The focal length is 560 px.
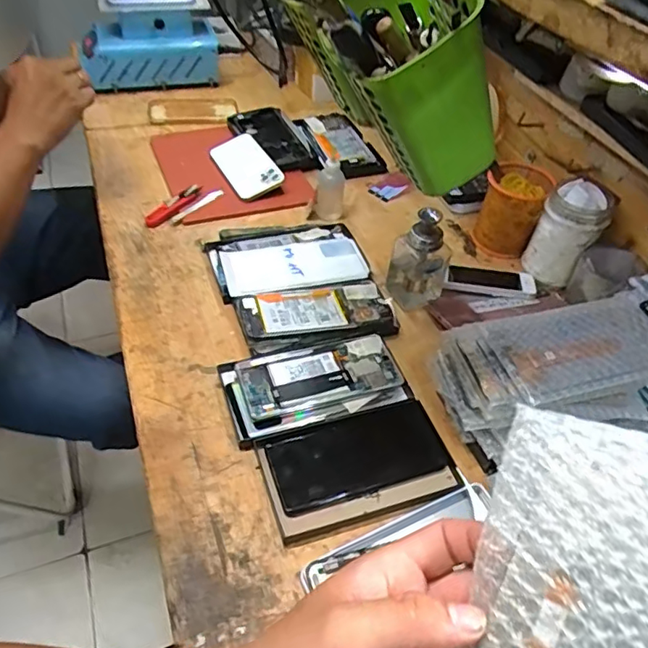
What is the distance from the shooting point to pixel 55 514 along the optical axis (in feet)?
3.648

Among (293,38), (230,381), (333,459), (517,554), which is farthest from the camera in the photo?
(293,38)

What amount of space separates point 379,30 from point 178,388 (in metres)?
0.387

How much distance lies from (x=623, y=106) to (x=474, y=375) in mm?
312

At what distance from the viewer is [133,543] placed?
1.112 meters

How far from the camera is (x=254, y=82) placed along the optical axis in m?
1.025

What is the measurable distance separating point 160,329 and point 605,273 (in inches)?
19.84

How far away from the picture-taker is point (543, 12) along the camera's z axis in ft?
0.862

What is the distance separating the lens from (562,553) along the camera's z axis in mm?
234

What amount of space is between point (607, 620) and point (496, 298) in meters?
0.477

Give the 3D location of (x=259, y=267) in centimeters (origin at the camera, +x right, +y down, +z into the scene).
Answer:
(-7.8, -6.8, 66.7)

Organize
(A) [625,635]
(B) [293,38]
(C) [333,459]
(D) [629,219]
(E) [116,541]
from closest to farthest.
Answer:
(A) [625,635] → (C) [333,459] → (D) [629,219] → (B) [293,38] → (E) [116,541]

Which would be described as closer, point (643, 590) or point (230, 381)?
point (643, 590)

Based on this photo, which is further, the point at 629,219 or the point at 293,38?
the point at 293,38

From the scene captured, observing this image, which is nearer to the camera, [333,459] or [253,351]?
[333,459]

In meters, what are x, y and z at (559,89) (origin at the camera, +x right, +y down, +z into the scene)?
(0.267, -0.266, 0.633)

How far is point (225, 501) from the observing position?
1.587 ft

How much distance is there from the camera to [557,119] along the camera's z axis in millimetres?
700

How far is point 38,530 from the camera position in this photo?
3.602 ft

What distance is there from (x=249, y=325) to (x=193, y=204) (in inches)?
10.00

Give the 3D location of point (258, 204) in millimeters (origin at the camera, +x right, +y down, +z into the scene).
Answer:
(-92, -168, 780)

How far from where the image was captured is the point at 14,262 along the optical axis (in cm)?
90.6

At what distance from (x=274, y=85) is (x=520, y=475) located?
94.8cm
